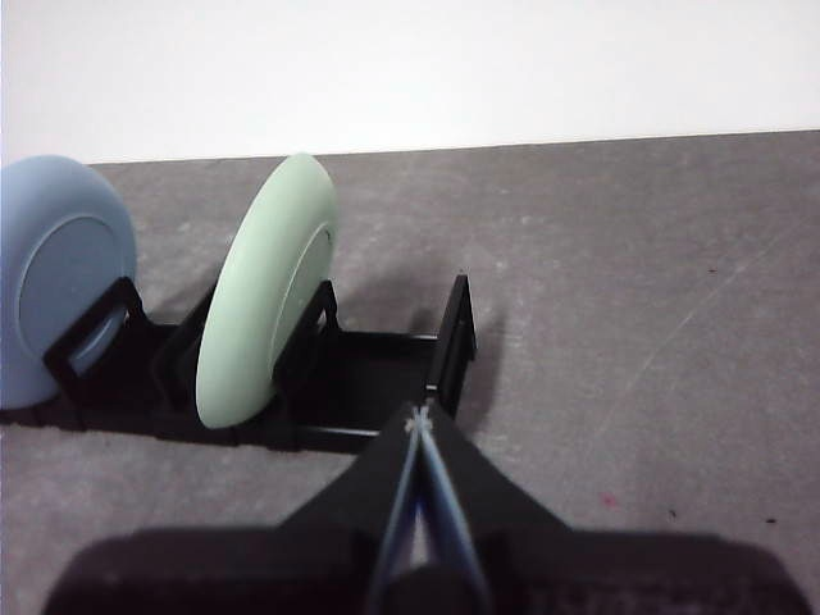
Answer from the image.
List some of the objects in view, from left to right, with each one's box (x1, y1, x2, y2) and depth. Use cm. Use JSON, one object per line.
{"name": "blue plate", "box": [0, 156, 136, 409], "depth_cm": 43.4}
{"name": "black dish rack", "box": [0, 274, 477, 452], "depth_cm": 46.6}
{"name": "green plate", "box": [196, 154, 337, 428], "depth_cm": 33.2}

